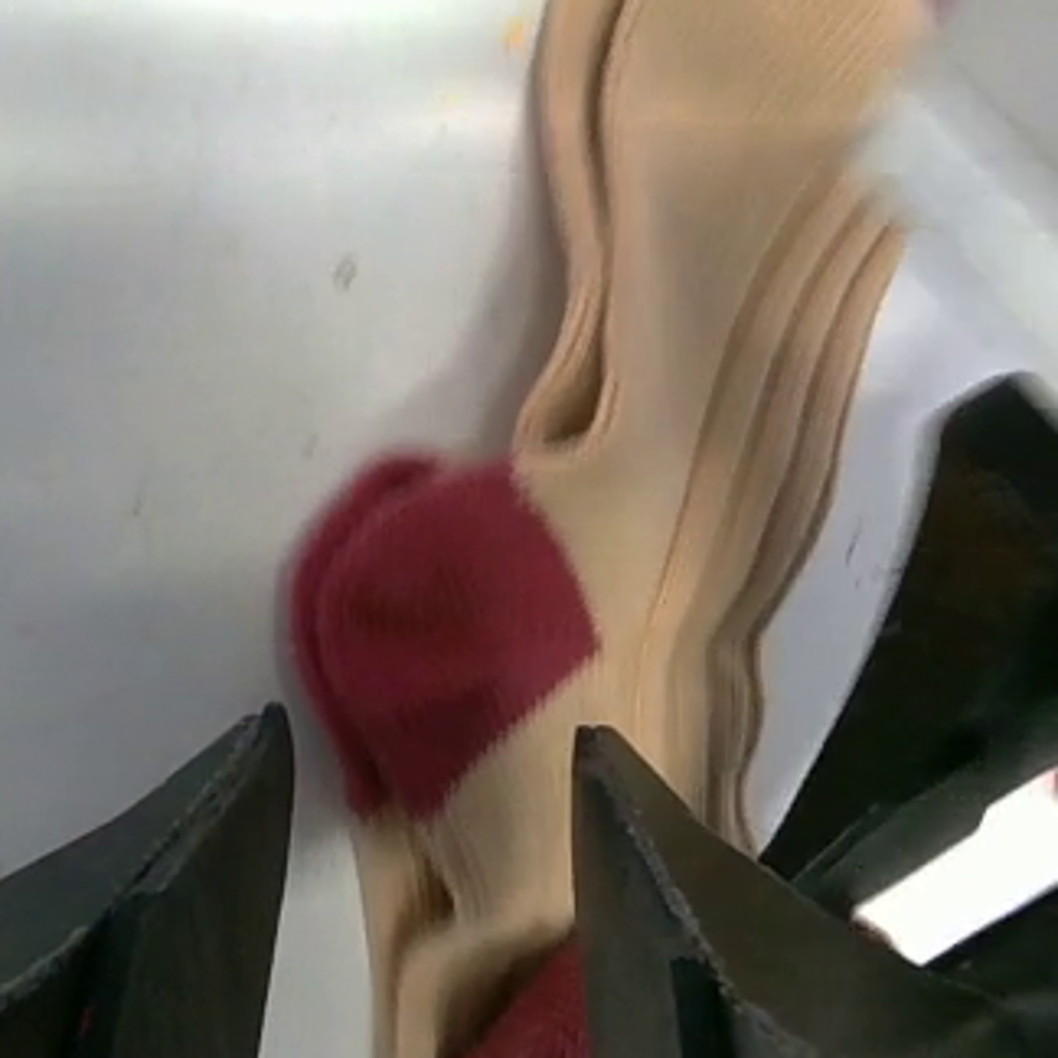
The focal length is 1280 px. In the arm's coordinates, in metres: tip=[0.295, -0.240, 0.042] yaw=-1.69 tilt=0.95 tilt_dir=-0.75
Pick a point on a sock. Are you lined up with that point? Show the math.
Sock: at (488, 609)
Where the gripper would land if lowered straight down: (306, 706)
Gap right in the image ≈ 0.026 m
Gap up in the image ≈ 0.011 m
Image right, in the arm's axes = (cos(yaw), sin(yaw)) = (cos(-1.69), sin(-1.69)) = (-0.119, -0.993)
Image up, in the arm's axes = (-sin(yaw), cos(yaw)) = (0.993, -0.119)
Move = gap right * image right + gap up * image up = 0.026 * (-0.119, -0.993) + 0.011 * (0.993, -0.119) = (0.008, -0.027) m
New position = tip + move = (0.295, -0.240) + (0.008, -0.027) = (0.303, -0.267) m
Length of the move = sqrt(0.008^2 + (-0.027)^2) = 0.028 m
Lined up (within 0.02 m)? 0.028 >= 0.02, so no
